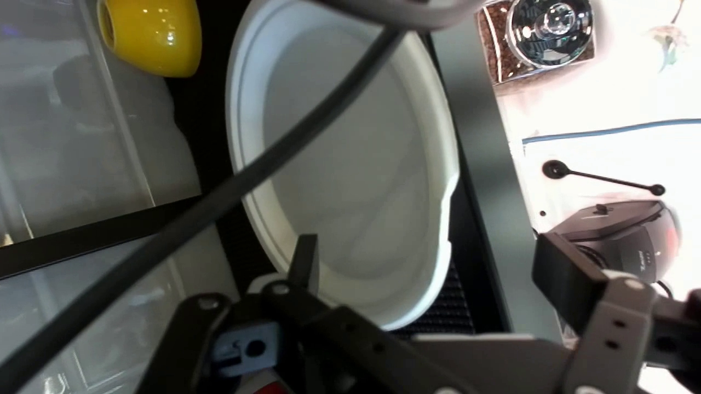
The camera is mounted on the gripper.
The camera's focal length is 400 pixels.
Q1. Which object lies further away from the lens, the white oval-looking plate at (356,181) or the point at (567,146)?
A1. That would be the point at (567,146).

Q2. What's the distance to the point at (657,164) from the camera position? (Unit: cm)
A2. It's 69.1 centimetres away.

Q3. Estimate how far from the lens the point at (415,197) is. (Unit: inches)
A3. The camera is 8.5 inches from the point at (415,197).

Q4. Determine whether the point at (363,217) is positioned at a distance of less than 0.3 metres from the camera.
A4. Yes

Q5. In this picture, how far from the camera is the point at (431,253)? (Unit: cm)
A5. About 19.3 centimetres from the camera.

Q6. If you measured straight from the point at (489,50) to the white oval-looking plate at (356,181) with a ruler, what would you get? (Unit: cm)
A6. roughly 53.0 centimetres

